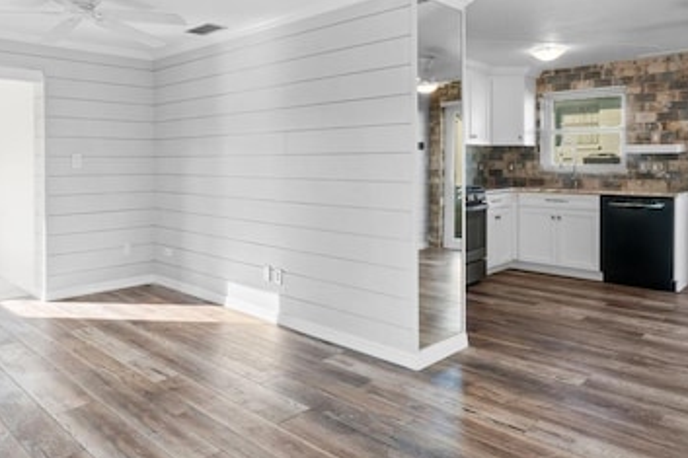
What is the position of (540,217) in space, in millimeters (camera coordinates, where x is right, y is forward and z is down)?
(2293, 6669, -177)

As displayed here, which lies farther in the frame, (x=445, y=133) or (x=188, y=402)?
(x=445, y=133)

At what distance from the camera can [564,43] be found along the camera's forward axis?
5.43m

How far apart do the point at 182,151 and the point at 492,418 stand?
150 inches

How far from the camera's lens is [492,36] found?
201 inches

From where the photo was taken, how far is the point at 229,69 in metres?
4.78

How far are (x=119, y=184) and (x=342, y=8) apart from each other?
3.13 metres

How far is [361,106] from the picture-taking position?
3.73 metres

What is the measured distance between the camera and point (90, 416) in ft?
9.69

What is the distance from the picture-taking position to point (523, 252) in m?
6.85

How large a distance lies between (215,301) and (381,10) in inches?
120

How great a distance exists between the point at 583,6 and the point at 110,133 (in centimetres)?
450

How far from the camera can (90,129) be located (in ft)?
17.2

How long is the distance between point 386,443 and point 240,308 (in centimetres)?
244

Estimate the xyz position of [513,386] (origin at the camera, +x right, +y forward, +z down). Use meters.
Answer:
(0.99, 3.46, 0.91)

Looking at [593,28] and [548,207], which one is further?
[548,207]

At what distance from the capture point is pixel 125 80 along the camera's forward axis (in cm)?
549

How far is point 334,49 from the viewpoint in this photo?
3.88m

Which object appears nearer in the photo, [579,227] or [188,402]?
[188,402]

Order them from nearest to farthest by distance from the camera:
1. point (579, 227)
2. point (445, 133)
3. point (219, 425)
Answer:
point (219, 425), point (445, 133), point (579, 227)

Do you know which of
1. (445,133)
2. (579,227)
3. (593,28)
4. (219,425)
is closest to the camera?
(219,425)

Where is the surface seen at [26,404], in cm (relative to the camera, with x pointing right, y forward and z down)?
(-177, 305, 96)

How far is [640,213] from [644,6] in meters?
2.43
